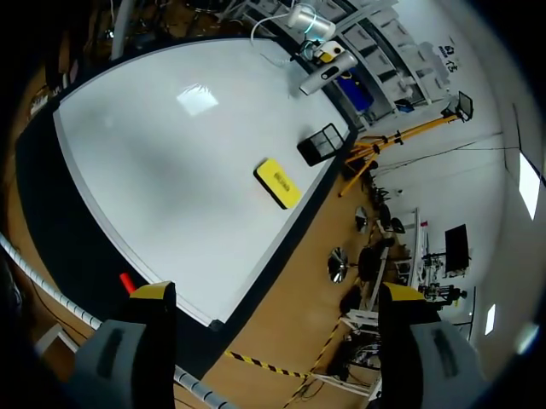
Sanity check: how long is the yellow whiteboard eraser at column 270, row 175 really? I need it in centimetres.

~11.1 centimeters

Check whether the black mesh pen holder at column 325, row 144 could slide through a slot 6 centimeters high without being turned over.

no

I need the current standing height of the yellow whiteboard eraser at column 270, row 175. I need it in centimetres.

~2.7 centimeters

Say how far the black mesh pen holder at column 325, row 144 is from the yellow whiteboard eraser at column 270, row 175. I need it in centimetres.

~17.0 centimeters

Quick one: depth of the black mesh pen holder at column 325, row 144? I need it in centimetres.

~41.6 centimeters

